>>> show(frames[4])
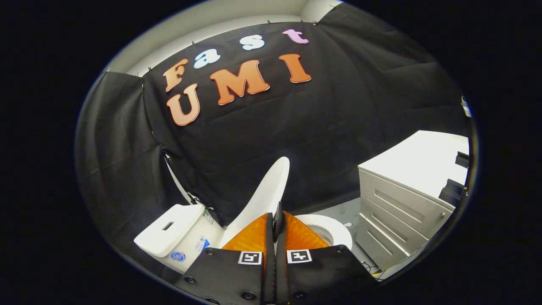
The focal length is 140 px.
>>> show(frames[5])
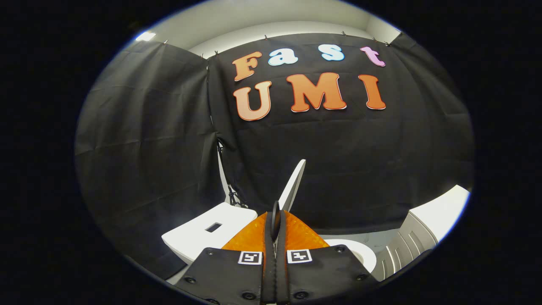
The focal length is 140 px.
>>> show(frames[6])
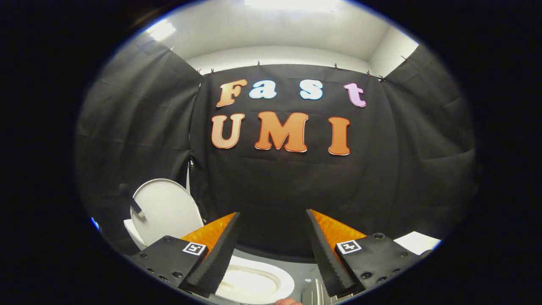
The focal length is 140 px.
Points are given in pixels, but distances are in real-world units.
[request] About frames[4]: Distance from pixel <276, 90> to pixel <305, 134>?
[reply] distance from pixel <305, 134> to pixel <276, 90> is roughly 40.1 cm
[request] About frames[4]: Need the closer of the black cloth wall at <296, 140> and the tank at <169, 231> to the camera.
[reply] Between the black cloth wall at <296, 140> and the tank at <169, 231>, the lens is nearest to the tank.
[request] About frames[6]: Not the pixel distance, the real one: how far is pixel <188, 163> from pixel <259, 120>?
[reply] As the crow flies, pixel <188, 163> to pixel <259, 120> is 84.5 cm.
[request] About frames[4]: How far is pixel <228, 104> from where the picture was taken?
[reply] In camera coordinates, pixel <228, 104> has a depth of 86.8 cm.
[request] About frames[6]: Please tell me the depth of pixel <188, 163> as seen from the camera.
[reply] Pixel <188, 163> appears at a camera distance of 118.3 cm.
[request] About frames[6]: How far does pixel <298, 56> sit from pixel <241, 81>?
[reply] Taking depth into account, pixel <241, 81> and pixel <298, 56> are 69.2 cm apart.
